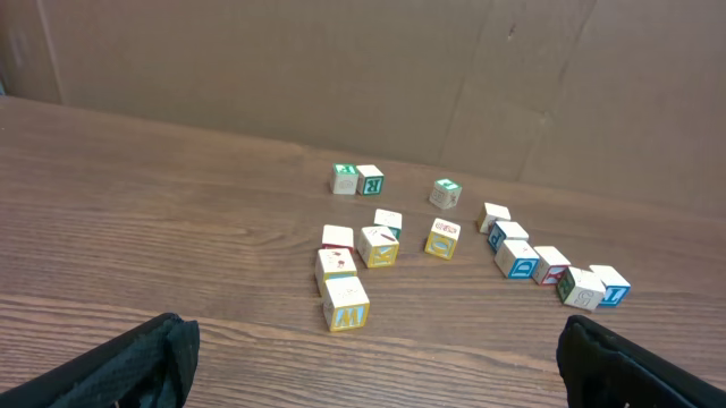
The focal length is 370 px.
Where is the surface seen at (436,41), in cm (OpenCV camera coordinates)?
(10.5, -24.0, 53.9)

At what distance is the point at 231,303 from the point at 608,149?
0.64m

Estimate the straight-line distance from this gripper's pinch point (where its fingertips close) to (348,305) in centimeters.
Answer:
19.9

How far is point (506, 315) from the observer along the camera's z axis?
0.35 metres

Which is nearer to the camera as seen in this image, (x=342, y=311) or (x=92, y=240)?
(x=342, y=311)

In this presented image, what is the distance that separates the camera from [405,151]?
63.0cm

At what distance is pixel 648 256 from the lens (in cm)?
49.7

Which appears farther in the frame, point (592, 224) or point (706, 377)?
point (592, 224)

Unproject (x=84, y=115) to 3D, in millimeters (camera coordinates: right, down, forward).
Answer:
(-435, -140, 567)

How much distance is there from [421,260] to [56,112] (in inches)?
23.11

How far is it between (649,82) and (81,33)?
2.882 ft

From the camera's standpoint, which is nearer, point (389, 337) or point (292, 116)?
point (389, 337)

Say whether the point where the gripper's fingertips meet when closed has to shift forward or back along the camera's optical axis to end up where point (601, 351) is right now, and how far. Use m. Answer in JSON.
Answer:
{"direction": "back", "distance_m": 0.019}

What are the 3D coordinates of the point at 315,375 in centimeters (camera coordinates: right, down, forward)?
(-3.4, 12.2, 26.1)

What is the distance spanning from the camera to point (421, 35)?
53.5cm

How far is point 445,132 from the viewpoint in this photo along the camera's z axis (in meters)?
0.61

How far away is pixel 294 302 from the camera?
1.039 ft

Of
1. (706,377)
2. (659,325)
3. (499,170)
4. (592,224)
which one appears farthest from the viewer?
(499,170)

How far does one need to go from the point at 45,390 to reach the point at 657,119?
30.50 inches

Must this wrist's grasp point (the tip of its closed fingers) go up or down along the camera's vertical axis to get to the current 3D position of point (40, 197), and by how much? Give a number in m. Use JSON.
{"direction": "up", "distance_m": 0.041}

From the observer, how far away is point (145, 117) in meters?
0.62

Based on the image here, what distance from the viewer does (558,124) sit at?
60.0 cm

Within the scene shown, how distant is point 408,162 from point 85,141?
47.2 cm

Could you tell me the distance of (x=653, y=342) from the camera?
1.154ft

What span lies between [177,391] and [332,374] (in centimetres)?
19.3

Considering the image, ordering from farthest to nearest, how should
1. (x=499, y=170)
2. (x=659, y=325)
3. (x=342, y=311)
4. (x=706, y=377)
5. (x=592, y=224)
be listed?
(x=499, y=170) → (x=592, y=224) → (x=659, y=325) → (x=706, y=377) → (x=342, y=311)

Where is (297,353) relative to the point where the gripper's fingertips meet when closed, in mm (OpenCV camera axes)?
(-49, 77, 179)
